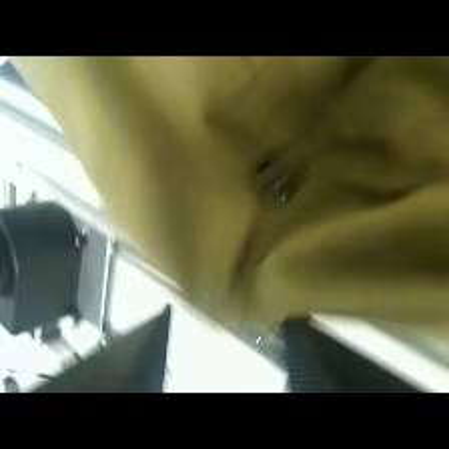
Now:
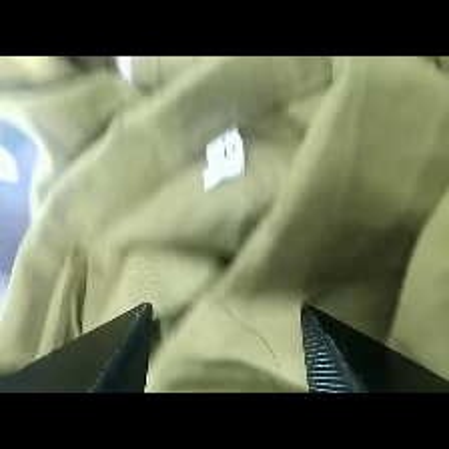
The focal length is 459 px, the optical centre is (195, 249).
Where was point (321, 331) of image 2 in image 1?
on the gripper
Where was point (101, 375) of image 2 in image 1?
on the gripper
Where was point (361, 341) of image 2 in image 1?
on the gripper
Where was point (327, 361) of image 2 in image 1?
on the gripper
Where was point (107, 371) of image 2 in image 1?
on the gripper
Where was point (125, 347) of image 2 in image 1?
on the gripper
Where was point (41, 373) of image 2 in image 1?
on the gripper
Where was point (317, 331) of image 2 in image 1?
on the gripper
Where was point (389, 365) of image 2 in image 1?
on the gripper
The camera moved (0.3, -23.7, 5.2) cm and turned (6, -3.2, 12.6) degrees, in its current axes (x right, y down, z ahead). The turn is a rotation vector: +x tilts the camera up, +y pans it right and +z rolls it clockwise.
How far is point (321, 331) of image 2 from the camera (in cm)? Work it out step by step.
In image 1: it moves with the camera, so can't triangulate
Depth by eye ≈ 14.3 cm
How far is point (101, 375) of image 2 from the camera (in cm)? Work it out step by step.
In image 1: it moves with the camera, so can't triangulate
Depth by eye ≈ 11.6 cm
